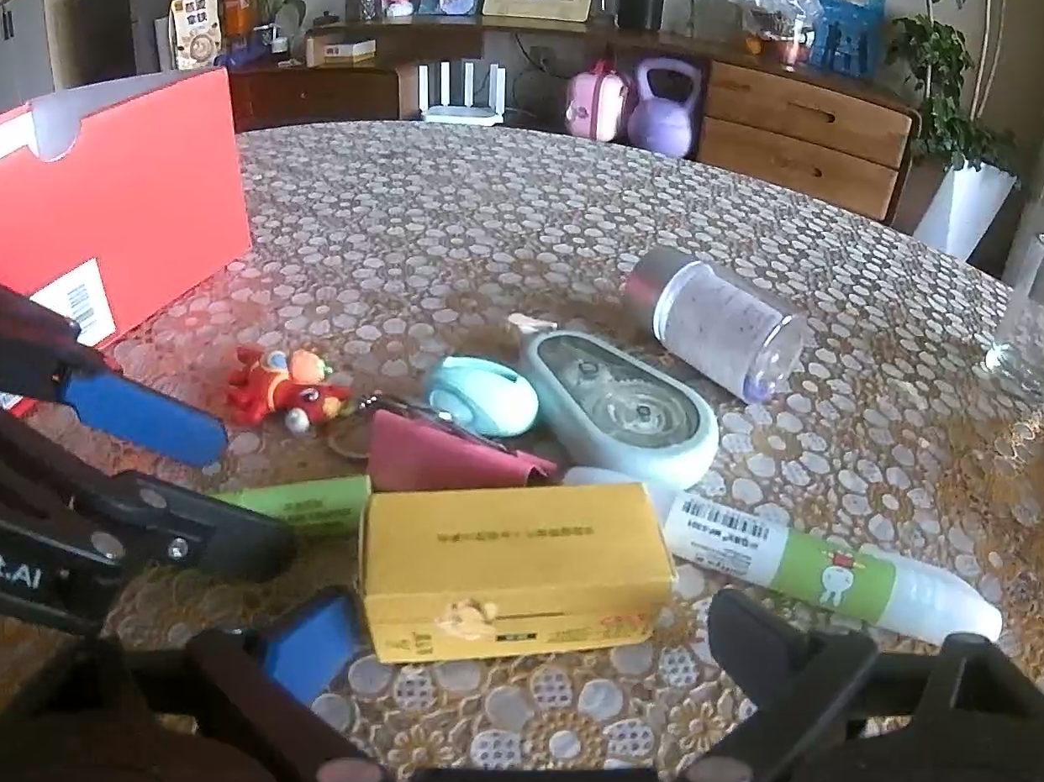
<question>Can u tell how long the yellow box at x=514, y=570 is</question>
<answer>About 7.0 cm</answer>
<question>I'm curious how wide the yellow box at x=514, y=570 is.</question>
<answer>About 4.1 cm</answer>
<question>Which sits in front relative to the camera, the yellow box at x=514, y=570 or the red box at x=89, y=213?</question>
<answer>The yellow box</answer>
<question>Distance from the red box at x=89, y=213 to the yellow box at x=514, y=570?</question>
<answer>About 23.9 cm</answer>
